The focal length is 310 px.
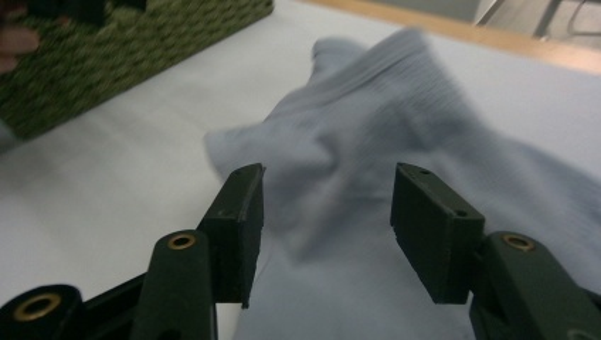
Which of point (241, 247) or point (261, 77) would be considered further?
point (261, 77)

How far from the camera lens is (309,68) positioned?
1.211 ft

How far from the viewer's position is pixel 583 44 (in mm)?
1520

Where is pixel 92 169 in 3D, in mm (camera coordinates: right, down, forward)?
(-194, 0, 287)

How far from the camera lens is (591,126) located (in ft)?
0.886

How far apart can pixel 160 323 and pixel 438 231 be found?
0.063 metres

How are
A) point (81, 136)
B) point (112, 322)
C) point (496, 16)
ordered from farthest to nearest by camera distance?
point (496, 16) → point (81, 136) → point (112, 322)

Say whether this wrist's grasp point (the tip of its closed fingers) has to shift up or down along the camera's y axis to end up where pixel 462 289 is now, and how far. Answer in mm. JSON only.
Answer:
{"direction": "down", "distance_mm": 23}

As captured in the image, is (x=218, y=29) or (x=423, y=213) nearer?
(x=423, y=213)

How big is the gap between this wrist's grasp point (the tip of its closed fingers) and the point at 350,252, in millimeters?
109

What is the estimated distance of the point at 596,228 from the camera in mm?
208

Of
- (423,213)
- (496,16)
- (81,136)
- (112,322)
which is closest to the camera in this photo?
(112,322)

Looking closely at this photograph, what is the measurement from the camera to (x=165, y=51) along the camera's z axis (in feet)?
1.255

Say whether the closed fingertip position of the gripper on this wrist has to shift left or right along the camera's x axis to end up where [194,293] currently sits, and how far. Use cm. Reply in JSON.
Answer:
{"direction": "left", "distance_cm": 2.7}

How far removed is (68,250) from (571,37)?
2.179 m

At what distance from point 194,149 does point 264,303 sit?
16.3 centimetres

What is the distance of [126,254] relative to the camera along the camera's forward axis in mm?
226

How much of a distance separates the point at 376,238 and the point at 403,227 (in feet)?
0.389

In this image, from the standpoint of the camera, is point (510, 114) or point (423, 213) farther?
point (510, 114)

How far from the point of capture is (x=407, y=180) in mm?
93

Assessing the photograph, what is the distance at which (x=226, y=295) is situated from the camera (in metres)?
0.074

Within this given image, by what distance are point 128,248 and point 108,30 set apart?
243 mm

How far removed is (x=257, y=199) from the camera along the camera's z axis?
0.293 ft

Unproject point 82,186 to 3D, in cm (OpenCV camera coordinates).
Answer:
(-19.4, 1.5, 27.4)

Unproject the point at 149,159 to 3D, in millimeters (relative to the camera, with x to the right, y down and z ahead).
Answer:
(-142, -9, 290)

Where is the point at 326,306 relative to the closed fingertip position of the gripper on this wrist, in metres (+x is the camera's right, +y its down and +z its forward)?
(0.008, 0.079, 0.079)

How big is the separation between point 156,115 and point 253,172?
0.279 metres
